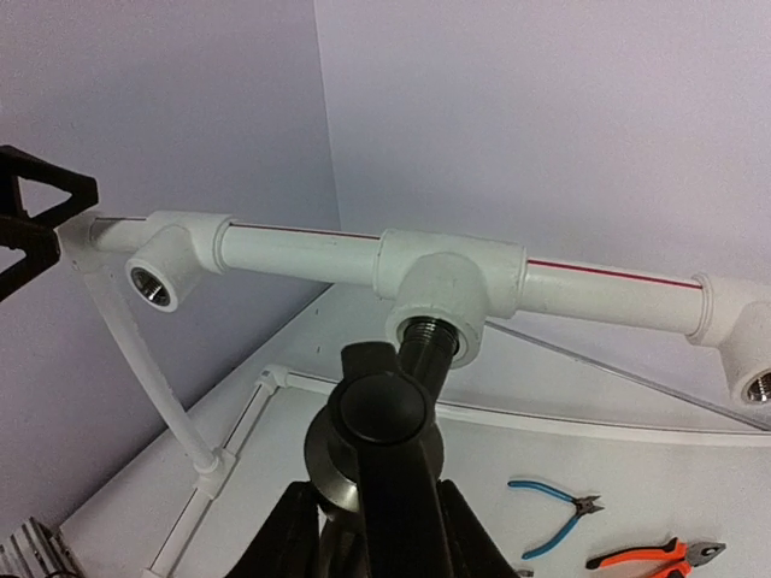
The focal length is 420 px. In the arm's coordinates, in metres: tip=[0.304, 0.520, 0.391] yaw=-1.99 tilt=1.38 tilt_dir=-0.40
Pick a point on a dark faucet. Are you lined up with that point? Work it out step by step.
Dark faucet: pixel (392, 422)
Going straight down, the gripper lands at: (374, 500)
Error right in the image ≈ 0.006 m
Error up in the image ≈ 0.004 m
Image right, in the arm's axes = (cos(yaw), sin(yaw)) = (cos(-1.99), sin(-1.99)) = (-0.407, -0.913)
Image up, in the arm's axes = (-sin(yaw), cos(yaw)) = (0.913, -0.407)
Move = error right · image right + error up · image up = 0.006 · (-0.407, -0.913) + 0.004 · (0.913, -0.407) = (0.001, -0.007) m
Target = tip + move = (0.304, 0.520) + (0.001, -0.007) = (0.305, 0.513) m
Length of the move = √(0.001² + (-0.007)²) = 0.007 m
Lined up (within 0.02 m)? 0.007 < 0.02, so yes
